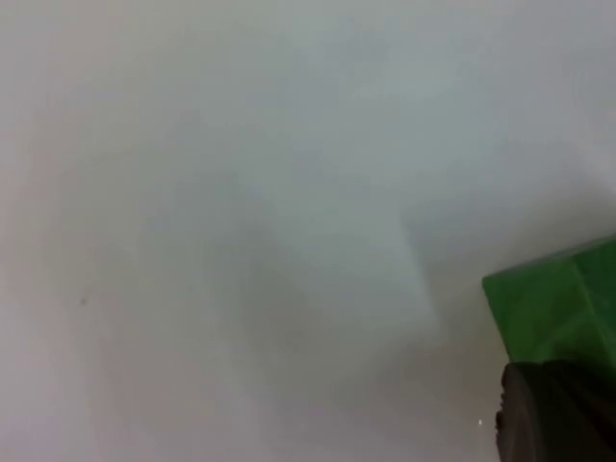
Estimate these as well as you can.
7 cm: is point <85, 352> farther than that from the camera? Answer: yes
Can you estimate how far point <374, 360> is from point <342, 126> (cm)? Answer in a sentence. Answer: Going straight from point <342, 126> to point <374, 360> covers 6.6 cm.
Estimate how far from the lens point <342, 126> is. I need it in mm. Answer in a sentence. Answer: Point <342, 126> lies at roughly 169 mm from the camera.
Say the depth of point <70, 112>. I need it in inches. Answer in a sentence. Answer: Along the camera's viewing axis, point <70, 112> is 6.5 in out.
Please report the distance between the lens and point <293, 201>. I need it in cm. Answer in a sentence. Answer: Measured from the camera, point <293, 201> is 16.4 cm away.
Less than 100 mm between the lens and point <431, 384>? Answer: no
